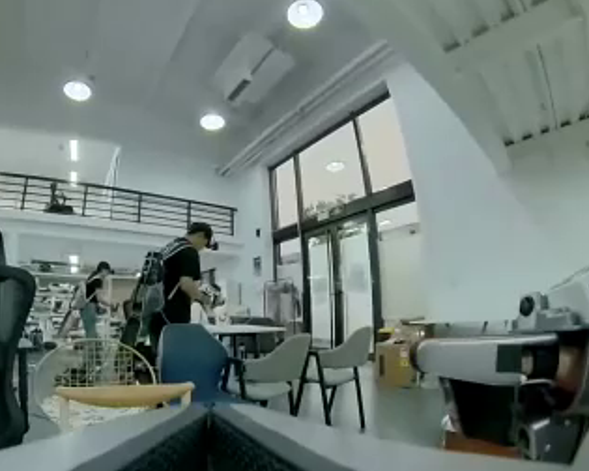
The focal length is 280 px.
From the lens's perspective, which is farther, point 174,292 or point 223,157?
point 223,157

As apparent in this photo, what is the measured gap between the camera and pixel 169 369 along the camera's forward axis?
1.215 m

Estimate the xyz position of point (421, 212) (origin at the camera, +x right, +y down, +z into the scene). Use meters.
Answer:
(1.747, -0.330, 3.974)

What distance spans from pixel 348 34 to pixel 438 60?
3.995 m

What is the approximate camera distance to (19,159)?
431.5cm

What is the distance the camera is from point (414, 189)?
161.67 inches

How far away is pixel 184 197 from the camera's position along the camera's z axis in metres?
6.576

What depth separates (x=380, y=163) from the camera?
16.408 ft

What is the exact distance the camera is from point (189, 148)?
692.0cm

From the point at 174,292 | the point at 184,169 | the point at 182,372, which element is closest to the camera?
the point at 182,372

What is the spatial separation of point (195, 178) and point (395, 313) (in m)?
5.482

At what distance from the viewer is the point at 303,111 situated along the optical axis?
5649 mm

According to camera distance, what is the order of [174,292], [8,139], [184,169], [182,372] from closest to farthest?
[182,372] → [174,292] → [8,139] → [184,169]

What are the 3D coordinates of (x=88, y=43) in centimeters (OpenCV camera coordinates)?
(-353.0, -381.3, 388.1)

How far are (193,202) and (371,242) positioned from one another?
420.6 centimetres

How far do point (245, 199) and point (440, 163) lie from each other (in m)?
4.625

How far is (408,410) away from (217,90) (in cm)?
645.1

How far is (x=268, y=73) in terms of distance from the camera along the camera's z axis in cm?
510.0

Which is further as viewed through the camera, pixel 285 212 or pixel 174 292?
pixel 285 212

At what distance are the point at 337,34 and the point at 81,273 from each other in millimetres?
6866

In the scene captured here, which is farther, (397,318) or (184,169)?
(184,169)

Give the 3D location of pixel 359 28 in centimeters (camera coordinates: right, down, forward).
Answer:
(135.2, -364.7, 469.9)

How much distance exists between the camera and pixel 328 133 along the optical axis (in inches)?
236.05
